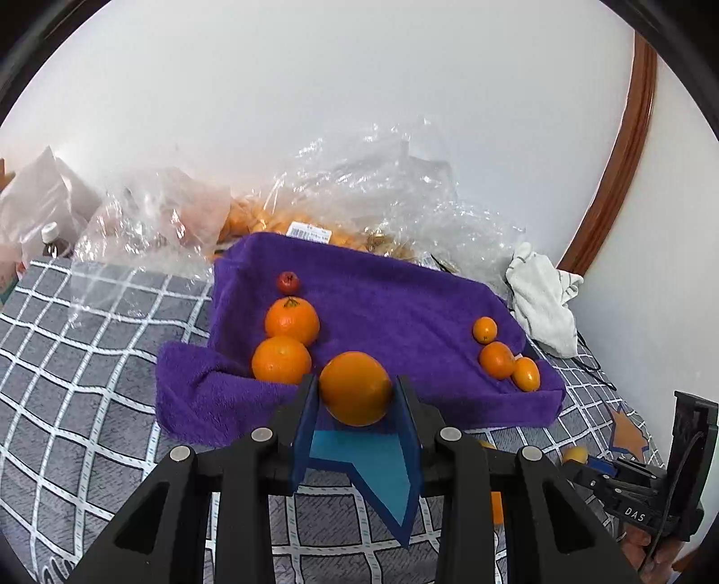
Point <283, 439> has a depth from the camera of 3 inches.
The camera sees the orange located at <355, 389> at a depth of 4 inches.
Seen from the camera, point <174, 309> lies at a depth of 8 inches.
The z-distance from the camera to point <309, 199> is 15 inches.
